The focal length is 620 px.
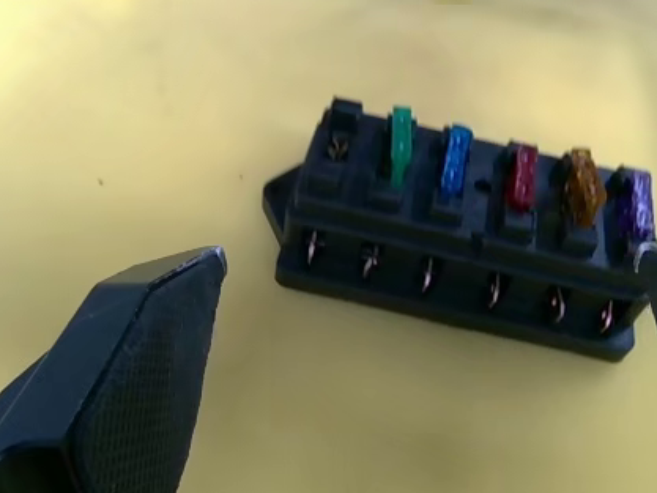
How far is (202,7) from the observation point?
0.771 ft

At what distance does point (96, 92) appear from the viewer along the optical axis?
20.3cm

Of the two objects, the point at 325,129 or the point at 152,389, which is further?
the point at 325,129

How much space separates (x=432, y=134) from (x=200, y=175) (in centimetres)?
7.0

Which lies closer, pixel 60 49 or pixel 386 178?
pixel 386 178

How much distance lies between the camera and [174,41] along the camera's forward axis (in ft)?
0.73

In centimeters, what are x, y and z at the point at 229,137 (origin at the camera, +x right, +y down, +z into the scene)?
(-3.1, -3.4, 19.5)

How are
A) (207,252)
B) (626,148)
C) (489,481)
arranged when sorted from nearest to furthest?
(207,252) < (489,481) < (626,148)

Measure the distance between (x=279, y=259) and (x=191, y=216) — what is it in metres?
0.03

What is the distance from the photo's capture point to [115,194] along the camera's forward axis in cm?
17.9

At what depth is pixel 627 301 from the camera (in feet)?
0.48

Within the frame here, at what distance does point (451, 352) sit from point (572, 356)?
32 millimetres

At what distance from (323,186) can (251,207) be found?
0.126 ft

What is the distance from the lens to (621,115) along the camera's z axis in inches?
8.45

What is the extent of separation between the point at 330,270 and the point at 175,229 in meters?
0.05

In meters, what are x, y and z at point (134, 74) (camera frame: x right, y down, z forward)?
(-0.065, -0.058, 0.209)

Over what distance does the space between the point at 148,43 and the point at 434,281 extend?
0.448 feet

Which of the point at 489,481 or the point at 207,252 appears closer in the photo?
the point at 207,252

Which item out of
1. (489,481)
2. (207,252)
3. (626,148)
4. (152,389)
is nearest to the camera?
(152,389)

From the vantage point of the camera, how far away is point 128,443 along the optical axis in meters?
0.07

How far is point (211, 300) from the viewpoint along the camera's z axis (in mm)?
98

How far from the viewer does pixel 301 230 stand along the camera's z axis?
157mm

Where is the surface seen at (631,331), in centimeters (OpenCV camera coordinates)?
(7.6, 2.1, 15.4)
